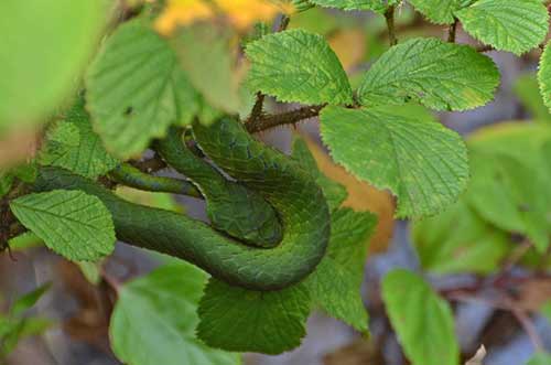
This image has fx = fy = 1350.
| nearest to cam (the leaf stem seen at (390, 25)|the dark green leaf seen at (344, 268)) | The leaf stem |
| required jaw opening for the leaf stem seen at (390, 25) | 0.3cm |
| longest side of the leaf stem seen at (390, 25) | 1.7cm |
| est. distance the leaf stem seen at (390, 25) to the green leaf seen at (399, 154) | 8.2cm |
